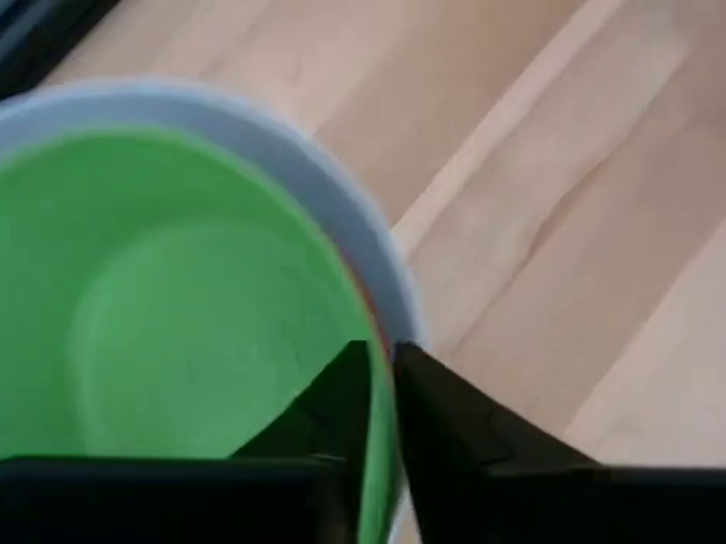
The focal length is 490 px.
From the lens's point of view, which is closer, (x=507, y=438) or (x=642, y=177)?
(x=507, y=438)

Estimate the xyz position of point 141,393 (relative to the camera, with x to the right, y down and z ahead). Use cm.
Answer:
(-6.0, 3.3, 12.9)

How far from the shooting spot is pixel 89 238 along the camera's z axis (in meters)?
0.119

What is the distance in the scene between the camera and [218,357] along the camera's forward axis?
129 mm

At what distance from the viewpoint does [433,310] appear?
0.602ft

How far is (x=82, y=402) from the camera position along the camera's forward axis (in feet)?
0.416

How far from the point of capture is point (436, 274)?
0.609ft

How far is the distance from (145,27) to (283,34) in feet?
0.186

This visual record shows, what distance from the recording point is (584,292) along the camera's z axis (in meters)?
0.187

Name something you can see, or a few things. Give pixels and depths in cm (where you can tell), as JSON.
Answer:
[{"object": "green bowl", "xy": [133, 333], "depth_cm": 12.8}, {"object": "white bowl", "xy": [298, 144]}]

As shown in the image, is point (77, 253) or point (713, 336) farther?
point (713, 336)

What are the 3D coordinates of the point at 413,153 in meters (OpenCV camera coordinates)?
(0.019, -0.046, 0.192)

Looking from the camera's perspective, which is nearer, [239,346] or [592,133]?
[239,346]

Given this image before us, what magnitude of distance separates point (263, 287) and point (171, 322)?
0.089ft

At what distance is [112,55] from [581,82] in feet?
0.620

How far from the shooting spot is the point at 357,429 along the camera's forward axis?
0.219 feet

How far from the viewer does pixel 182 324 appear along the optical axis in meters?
0.129

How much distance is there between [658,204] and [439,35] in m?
0.108
